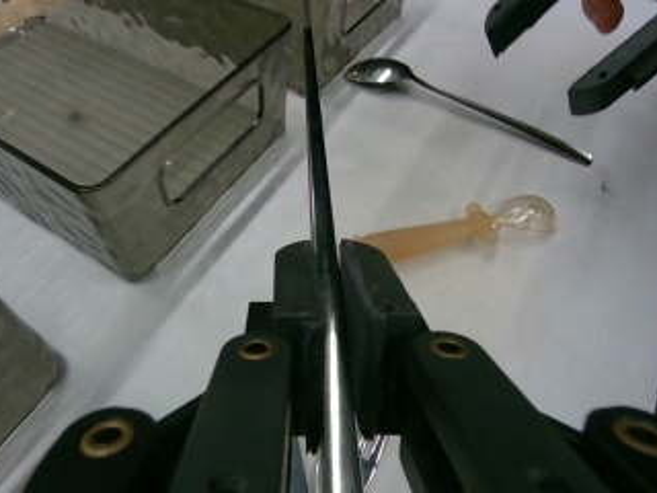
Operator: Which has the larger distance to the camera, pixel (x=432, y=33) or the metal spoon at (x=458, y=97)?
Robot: Pixel (x=432, y=33).
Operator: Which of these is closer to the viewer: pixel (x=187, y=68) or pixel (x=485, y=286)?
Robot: Pixel (x=485, y=286).
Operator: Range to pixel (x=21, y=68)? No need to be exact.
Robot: Approx. 32 cm.
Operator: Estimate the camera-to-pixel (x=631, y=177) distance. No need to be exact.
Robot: Approx. 31 cm.
